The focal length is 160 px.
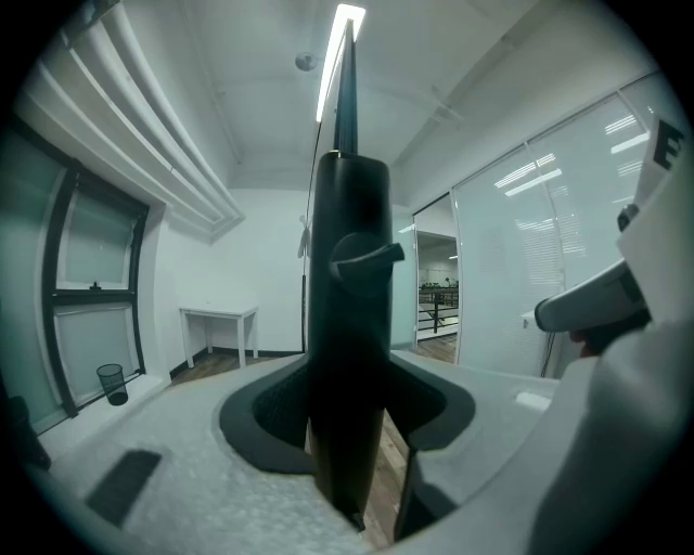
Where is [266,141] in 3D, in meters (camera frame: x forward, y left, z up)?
(2.080, 1.336, 2.188)

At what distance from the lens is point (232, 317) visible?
1.539 metres

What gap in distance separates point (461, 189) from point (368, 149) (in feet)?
5.796

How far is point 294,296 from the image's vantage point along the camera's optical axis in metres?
2.274

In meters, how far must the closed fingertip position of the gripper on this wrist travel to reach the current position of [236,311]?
2.020

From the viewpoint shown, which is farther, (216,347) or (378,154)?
(378,154)

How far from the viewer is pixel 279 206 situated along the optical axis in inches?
90.29

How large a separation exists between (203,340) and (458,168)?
428.8cm

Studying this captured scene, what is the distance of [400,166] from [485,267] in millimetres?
2663

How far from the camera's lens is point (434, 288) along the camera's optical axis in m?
3.175

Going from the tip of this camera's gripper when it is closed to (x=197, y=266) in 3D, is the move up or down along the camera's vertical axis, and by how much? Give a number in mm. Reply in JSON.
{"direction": "up", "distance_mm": 169}

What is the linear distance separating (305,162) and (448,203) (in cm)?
306.2

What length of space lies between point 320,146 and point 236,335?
3.380m

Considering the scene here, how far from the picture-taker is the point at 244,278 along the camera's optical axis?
83.85 inches

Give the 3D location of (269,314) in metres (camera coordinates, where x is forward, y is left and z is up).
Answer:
(2.184, 1.123, -0.580)

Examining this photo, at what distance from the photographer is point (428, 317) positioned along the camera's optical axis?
10.574 feet

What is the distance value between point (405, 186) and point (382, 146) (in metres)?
0.885

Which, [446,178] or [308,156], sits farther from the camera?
[308,156]

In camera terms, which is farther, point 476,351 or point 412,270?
point 412,270

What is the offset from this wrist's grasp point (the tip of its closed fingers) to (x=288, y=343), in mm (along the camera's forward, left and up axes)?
(2114, 870, -954)

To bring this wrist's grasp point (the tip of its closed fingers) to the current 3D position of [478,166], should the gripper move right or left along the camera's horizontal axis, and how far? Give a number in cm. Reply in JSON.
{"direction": "right", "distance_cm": 150.5}

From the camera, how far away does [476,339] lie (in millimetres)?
1503

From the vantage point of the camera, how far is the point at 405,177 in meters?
2.899

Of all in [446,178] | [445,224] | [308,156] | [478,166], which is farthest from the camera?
[445,224]

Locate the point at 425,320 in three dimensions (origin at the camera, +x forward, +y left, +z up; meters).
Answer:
(3.072, -1.575, -0.928)

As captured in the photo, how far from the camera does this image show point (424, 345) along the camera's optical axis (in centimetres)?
265.4

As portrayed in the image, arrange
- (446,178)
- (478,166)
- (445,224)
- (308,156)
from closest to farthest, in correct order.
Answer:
(478,166), (446,178), (308,156), (445,224)
